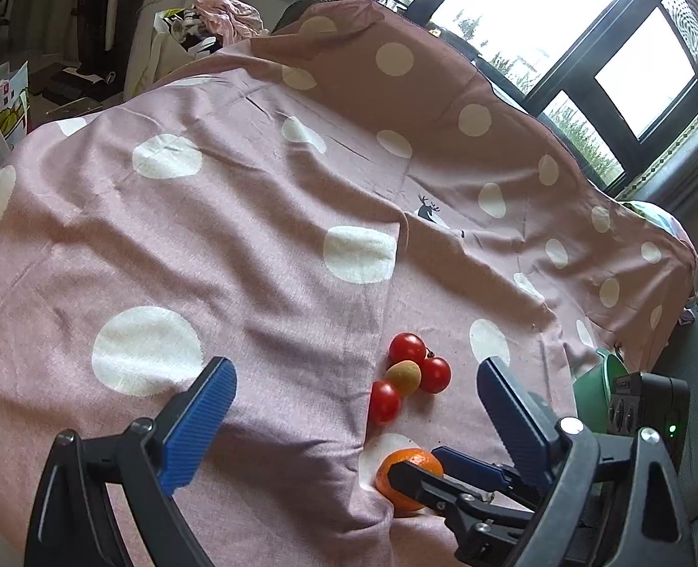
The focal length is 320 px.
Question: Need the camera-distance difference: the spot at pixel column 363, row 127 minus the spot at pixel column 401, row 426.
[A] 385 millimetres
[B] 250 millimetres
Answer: B

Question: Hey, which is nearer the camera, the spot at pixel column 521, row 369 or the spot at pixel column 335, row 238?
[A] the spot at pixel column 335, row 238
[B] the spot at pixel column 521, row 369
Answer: A

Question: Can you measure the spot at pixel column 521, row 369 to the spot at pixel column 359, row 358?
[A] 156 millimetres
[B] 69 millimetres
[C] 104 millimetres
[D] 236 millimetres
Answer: D

